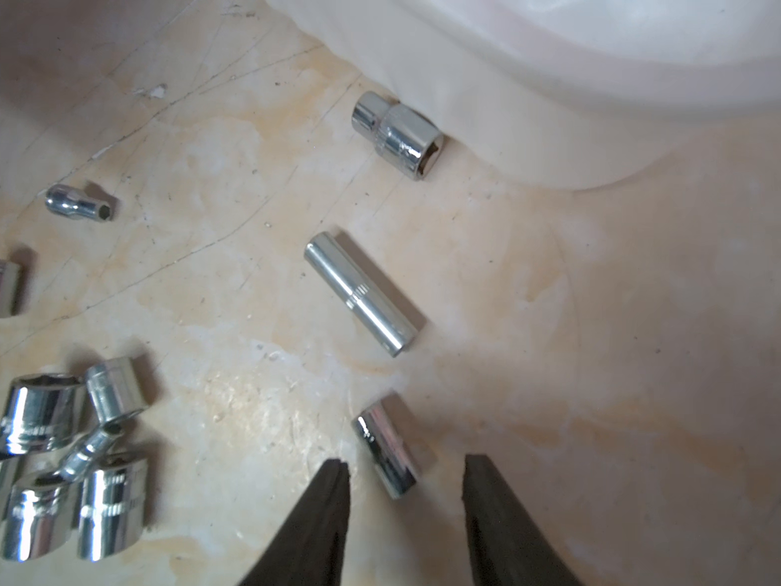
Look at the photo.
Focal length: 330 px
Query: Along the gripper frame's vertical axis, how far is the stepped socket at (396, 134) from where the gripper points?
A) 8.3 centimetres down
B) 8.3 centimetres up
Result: B
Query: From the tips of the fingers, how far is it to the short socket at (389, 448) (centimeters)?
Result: 1.5 centimetres.
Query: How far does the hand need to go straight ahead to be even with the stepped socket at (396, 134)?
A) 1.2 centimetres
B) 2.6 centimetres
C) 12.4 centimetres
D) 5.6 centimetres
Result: D
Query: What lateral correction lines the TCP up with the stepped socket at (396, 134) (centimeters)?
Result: 0.2 centimetres to the left.
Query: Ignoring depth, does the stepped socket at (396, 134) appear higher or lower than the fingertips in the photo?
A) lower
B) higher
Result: B
